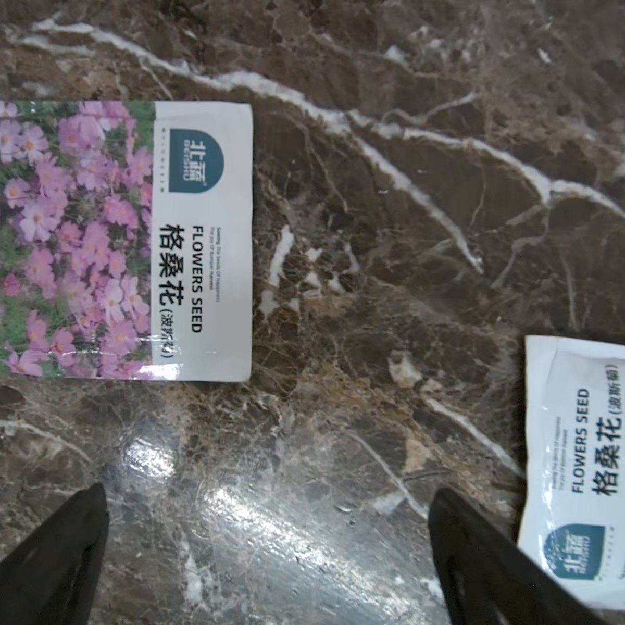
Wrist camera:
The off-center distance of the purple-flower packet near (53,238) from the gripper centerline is 9.3 cm to the left.
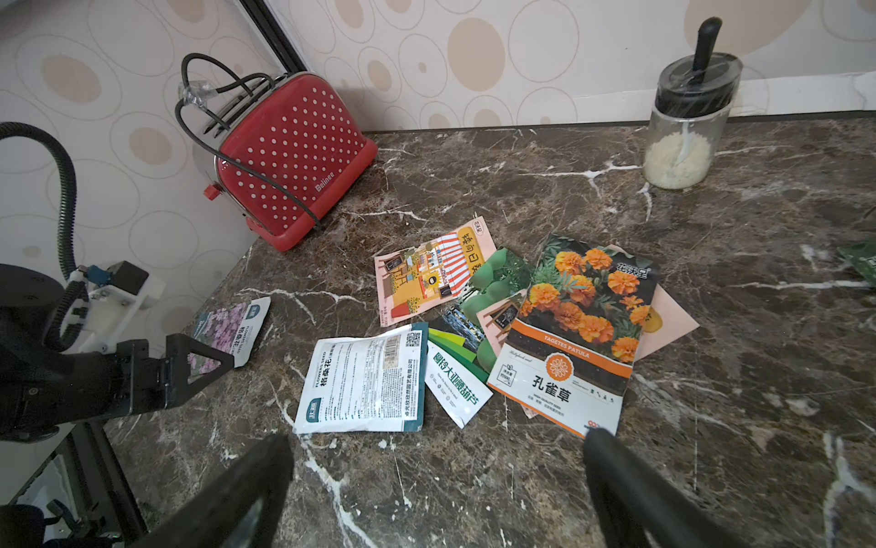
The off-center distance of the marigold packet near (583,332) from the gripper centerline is 14.0 cm to the right.
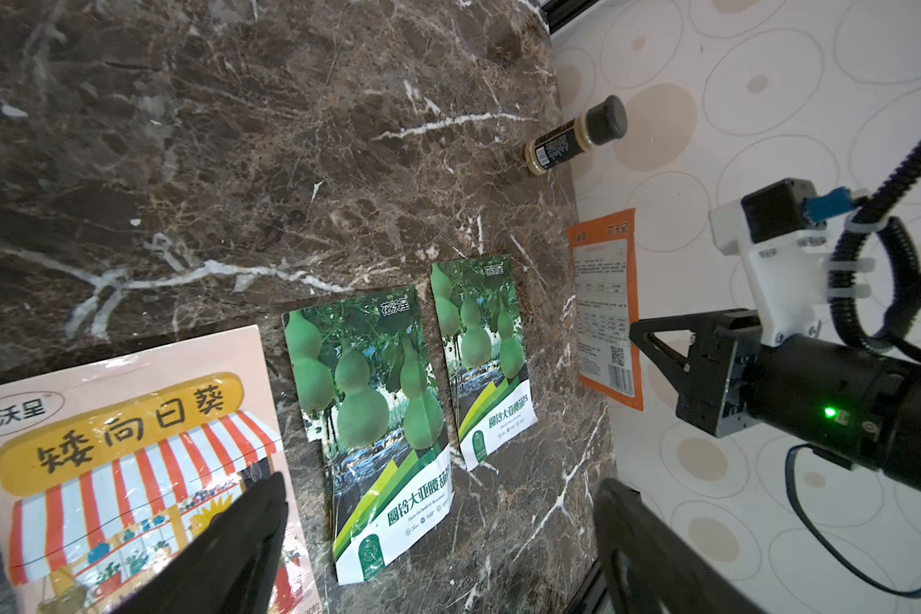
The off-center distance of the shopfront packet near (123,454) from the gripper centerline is 14.3 cm to the left.
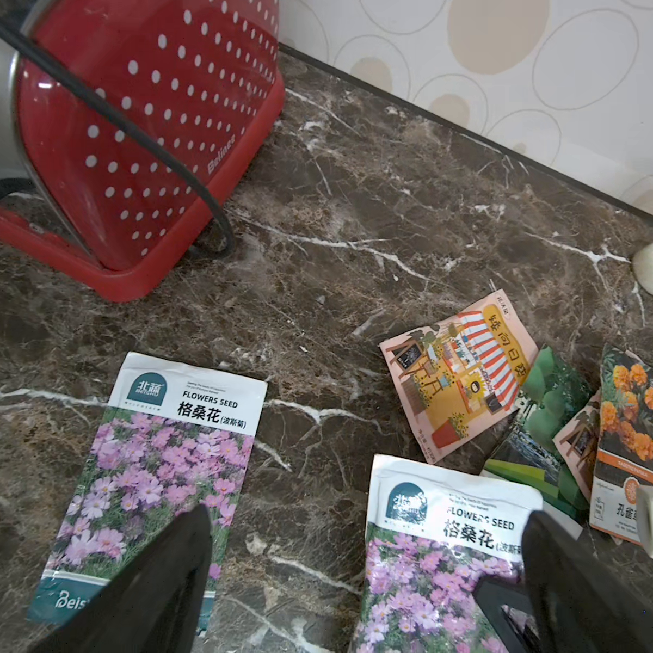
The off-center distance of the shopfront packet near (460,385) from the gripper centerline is 9.8 cm to the right.
